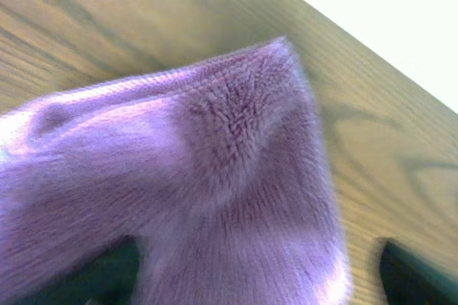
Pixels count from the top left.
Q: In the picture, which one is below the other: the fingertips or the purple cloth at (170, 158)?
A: The fingertips
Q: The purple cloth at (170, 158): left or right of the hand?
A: Left
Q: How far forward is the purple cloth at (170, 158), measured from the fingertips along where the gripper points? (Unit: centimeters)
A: Roughly 8.2cm
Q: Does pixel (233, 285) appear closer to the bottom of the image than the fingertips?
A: Yes
